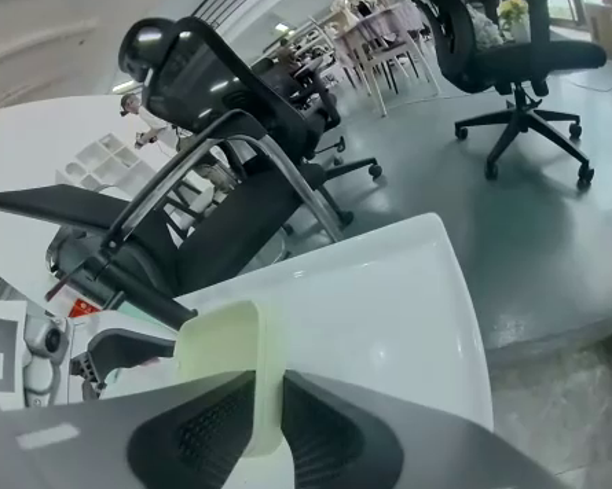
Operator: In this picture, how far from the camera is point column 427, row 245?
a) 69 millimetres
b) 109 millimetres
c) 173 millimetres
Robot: c
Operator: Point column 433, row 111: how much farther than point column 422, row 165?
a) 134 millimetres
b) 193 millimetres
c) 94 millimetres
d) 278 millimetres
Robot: d
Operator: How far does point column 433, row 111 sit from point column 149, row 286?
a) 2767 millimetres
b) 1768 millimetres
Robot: b
